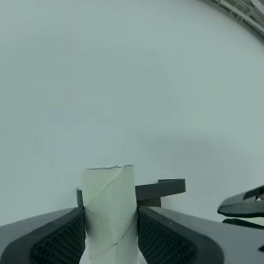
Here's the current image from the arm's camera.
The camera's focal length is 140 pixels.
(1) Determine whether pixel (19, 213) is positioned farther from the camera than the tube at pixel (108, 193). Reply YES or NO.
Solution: YES.
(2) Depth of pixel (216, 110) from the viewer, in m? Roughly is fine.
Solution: Approximately 0.42 metres.
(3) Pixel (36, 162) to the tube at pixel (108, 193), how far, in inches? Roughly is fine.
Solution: roughly 8 inches
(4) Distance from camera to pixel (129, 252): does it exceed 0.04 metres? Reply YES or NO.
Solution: YES.
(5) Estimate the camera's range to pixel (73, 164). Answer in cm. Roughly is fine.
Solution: I'd estimate 25 centimetres.
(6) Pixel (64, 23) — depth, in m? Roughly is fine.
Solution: About 0.35 metres from the camera.
